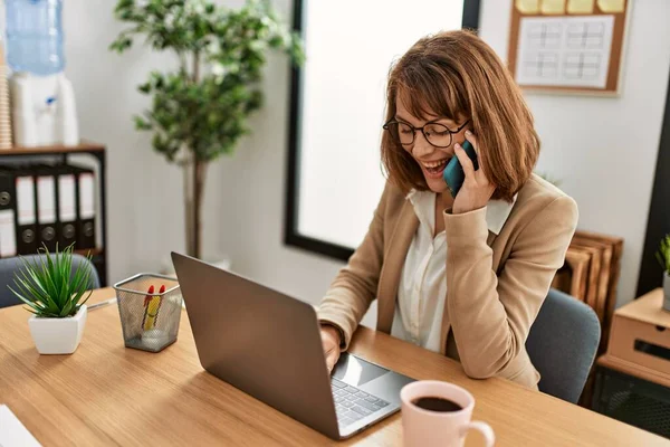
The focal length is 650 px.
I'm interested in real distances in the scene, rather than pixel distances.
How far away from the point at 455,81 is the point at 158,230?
2.46 m

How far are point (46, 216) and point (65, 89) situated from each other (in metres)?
0.50

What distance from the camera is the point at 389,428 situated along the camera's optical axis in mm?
964

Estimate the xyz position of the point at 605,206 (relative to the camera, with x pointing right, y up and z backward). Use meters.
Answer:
(0.90, 0.06, -2.14)

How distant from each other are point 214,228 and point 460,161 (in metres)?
2.60

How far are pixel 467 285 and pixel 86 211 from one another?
1885 millimetres

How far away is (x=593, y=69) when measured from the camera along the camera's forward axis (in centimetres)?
211

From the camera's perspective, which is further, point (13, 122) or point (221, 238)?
point (221, 238)

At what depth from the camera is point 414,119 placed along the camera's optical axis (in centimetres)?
131

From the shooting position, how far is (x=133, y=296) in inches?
46.8

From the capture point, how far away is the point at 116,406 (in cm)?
100

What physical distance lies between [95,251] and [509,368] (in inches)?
75.8

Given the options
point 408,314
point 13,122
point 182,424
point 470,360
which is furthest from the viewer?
point 13,122

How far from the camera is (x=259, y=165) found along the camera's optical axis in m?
3.41

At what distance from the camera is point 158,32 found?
8.90 feet

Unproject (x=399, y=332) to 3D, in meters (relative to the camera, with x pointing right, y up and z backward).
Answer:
(0.15, -0.26, -1.52)

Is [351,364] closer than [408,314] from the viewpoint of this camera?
Yes

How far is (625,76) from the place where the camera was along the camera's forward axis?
205cm

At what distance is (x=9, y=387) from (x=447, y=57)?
976 millimetres

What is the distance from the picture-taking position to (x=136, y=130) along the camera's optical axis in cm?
308

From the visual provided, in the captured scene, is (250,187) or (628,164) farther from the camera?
(250,187)

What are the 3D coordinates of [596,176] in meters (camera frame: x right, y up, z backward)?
(0.87, 0.16, -2.14)

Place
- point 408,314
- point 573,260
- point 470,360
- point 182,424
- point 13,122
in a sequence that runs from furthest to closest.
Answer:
point 13,122
point 573,260
point 408,314
point 470,360
point 182,424
